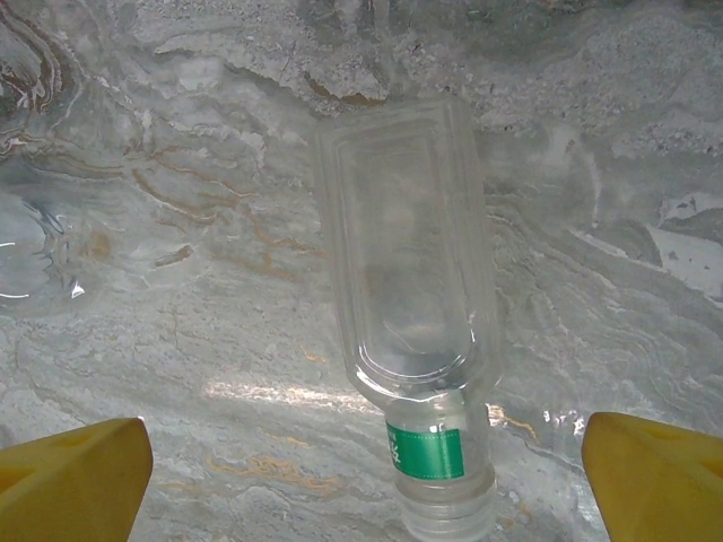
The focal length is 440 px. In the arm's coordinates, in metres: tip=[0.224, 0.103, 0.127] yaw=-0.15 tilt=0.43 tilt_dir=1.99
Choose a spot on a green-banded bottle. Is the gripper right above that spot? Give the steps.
Green-banded bottle: pixel (407, 282)
Spot straight below the gripper: (425, 328)
Gap right in the image ≈ -0.008 m
Gap up in the image ≈ 0.021 m
Image right, in the arm's axes = (cos(yaw), sin(yaw)) = (cos(-0.15), sin(-0.15)) = (0.989, -0.149)
Image up, in the arm's axes = (-sin(yaw), cos(yaw)) = (0.149, 0.989)
Move = gap right × image right + gap up × image up = -0.008 × (0.989, -0.149) + 0.021 × (0.149, 0.989) = (-0.005, 0.022) m
Goal = tip + move = (0.224, 0.103) + (-0.005, 0.022) = (0.219, 0.125) m
Length of the move = √((-0.005)² + 0.022²) = 0.023 m
Lined up (within 0.02 m)? 0.023 ≥ 0.02, so no
